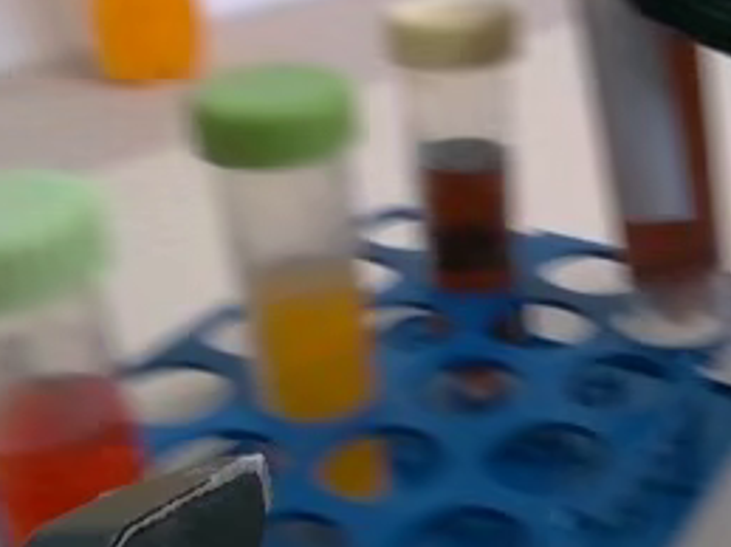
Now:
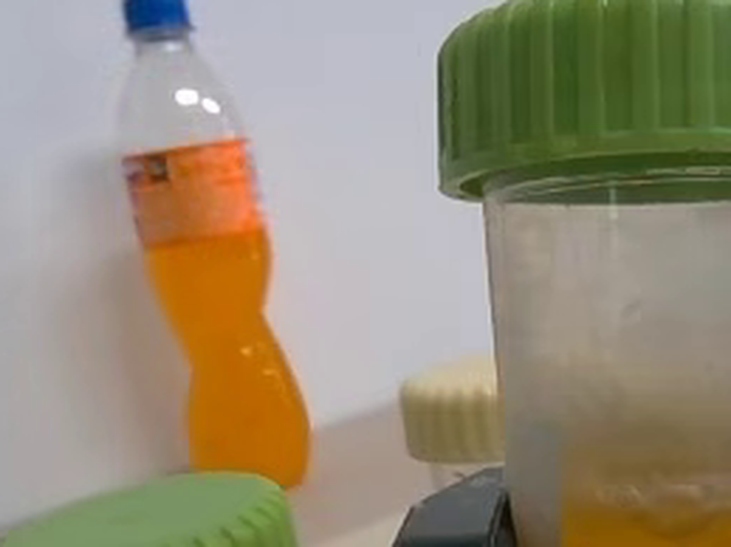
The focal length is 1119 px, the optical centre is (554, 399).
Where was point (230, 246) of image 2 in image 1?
out of view
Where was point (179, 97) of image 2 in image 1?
out of view
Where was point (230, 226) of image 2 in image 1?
out of view
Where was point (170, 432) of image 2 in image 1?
[66, 14]
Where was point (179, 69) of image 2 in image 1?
out of view
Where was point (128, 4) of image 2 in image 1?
out of view
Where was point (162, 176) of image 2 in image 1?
out of view
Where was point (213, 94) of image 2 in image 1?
out of view
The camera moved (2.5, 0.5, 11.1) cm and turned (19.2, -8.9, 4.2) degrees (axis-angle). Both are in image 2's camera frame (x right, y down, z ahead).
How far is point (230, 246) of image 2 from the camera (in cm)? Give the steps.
In image 1: out of view, so can't triangulate
Estimated depth ≈ 54.3 cm
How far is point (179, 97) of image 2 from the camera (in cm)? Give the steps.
In image 1: out of view, so can't triangulate
Estimated depth ≈ 53.5 cm
